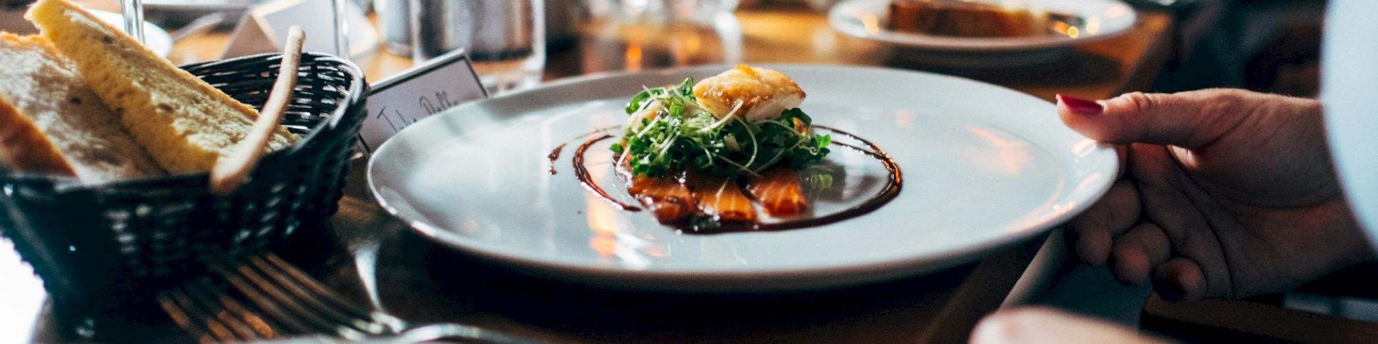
Operator: What is the length of the seared fish fillet at its widest or tallest, whichever is longer?
[A] 9 centimeters [B] 4 centimeters [C] 1 centimeter [D] 2 centimeters
Robot: [B]
Operator: The plated gourmet dish, length end to end?
[A] 13 centimeters [B] 8 centimeters [C] 5 centimeters
Robot: [A]
Operator: Measure longest side of the chopped green vegetable.
[A] 2 centimeters [B] 8 centimeters [C] 4 centimeters
Robot: [B]
